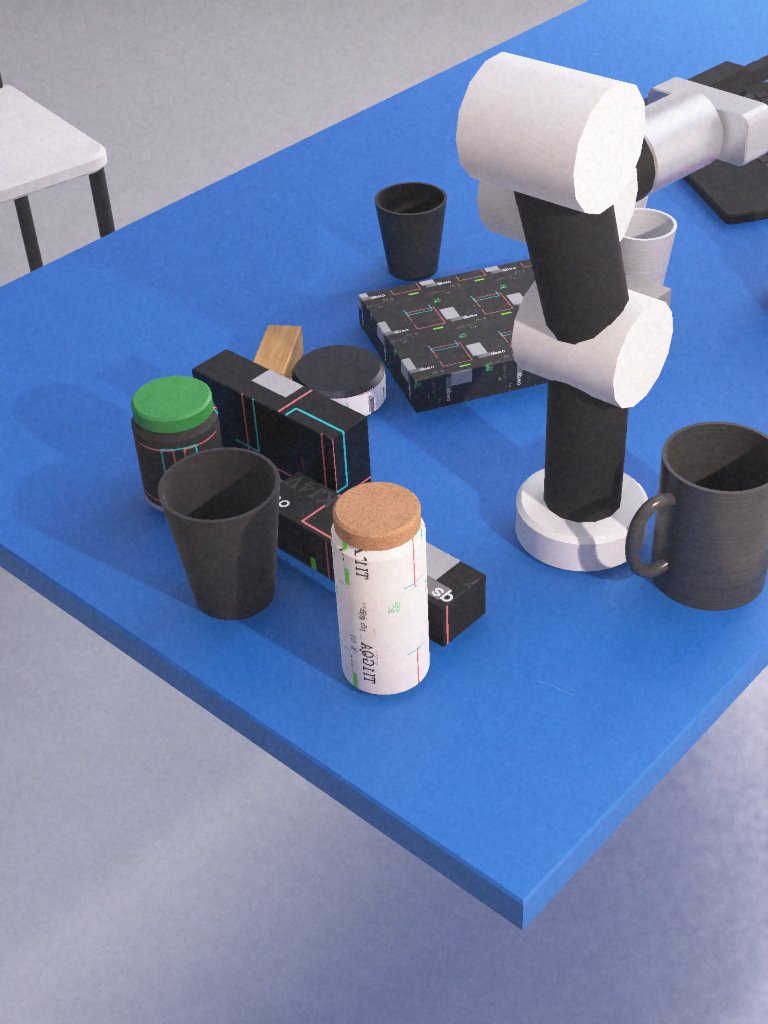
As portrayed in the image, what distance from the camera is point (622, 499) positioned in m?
1.09

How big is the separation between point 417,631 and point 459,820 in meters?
0.13

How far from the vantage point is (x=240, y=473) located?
1.05 m

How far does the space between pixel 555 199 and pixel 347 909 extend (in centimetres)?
108.6

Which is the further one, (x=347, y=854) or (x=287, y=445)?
(x=347, y=854)

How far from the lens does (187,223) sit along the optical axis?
1561mm

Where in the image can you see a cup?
(411, 231)

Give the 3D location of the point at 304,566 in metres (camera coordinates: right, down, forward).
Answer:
(-0.063, 0.043, 1.095)

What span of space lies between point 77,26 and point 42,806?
9.751 feet

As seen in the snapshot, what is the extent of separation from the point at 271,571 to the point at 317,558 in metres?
0.05

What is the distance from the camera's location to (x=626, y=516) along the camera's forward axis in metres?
1.07

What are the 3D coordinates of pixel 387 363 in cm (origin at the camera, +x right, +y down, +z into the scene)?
(0.3, -14.0, 130.7)

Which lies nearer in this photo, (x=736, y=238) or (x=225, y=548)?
(x=225, y=548)

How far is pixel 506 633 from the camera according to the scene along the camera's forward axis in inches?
40.40

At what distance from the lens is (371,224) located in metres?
1.54

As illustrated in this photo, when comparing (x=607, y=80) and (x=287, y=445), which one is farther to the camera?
(x=287, y=445)

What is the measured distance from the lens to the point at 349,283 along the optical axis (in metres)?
1.44

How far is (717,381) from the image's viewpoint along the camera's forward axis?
1271 millimetres

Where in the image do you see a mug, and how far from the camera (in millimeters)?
[706, 524], 986 millimeters
